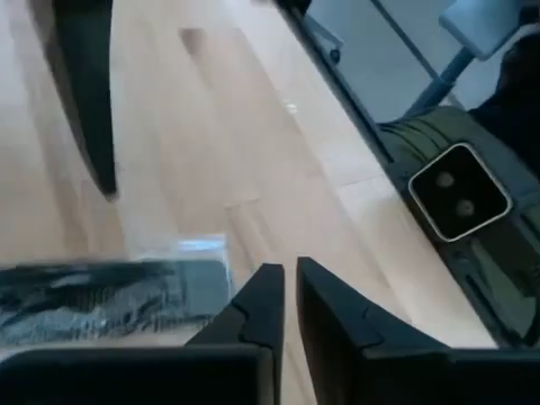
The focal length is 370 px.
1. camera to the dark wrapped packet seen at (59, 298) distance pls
That's 0.130 m.
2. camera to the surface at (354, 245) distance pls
That's 0.190 m.
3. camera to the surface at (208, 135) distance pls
That's 0.195 m.
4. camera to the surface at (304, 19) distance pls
That's 0.286 m.
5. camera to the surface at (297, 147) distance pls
That's 0.212 m.
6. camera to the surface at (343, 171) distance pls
That's 0.214 m.
